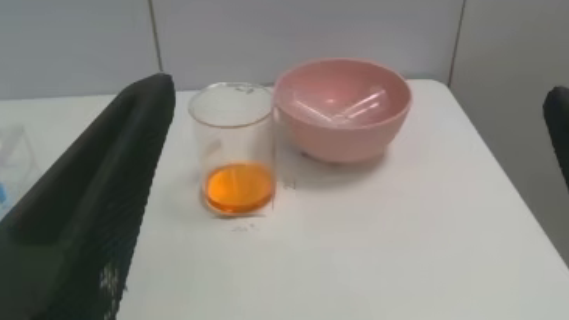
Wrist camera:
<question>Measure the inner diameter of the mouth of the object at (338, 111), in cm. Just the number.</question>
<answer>14.1</answer>
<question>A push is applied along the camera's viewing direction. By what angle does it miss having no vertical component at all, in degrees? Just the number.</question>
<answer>39</answer>
